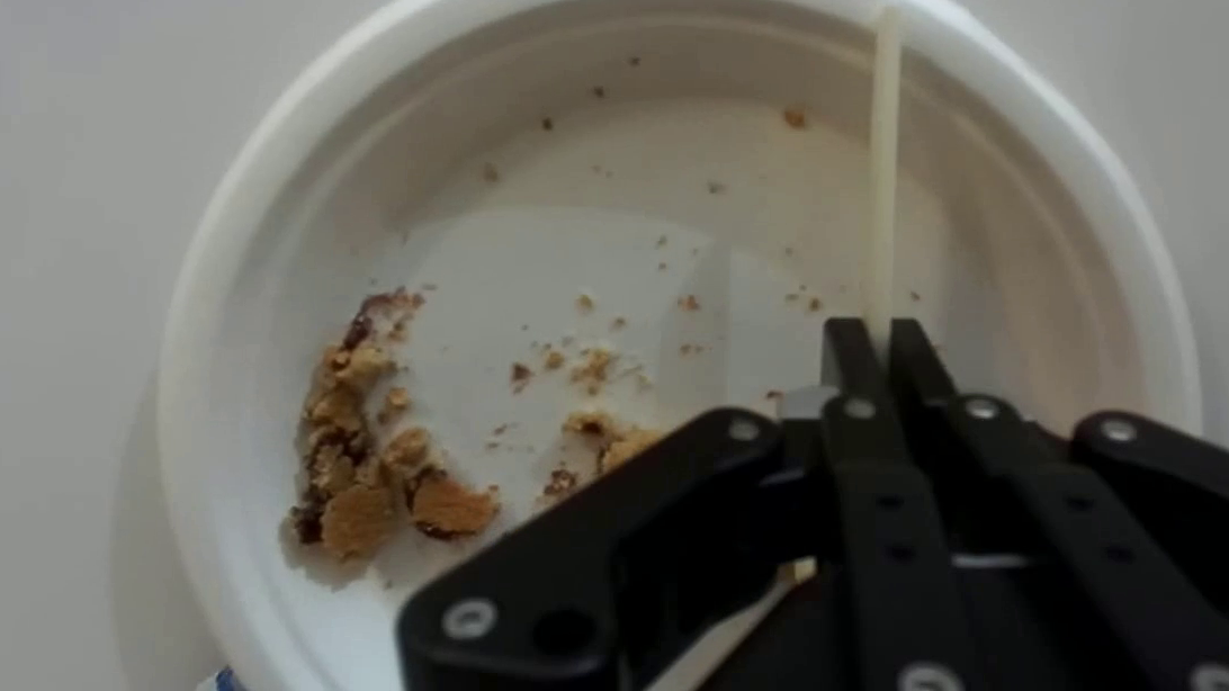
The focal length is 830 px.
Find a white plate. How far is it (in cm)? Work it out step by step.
Position in the image: (356, 208)
Opposite edges: (159, 412), (1079, 117)
Apparent size = sqrt((1079 - 159)**2 + (412 - 117)**2) = 966 px
True size ~ 20.1 cm
Depth = focal length * true size / apparent size = 830 * 20.1 / 966 = 17.3 cm
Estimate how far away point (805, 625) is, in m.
0.086
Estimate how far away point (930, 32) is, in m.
0.159
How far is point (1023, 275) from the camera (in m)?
0.181
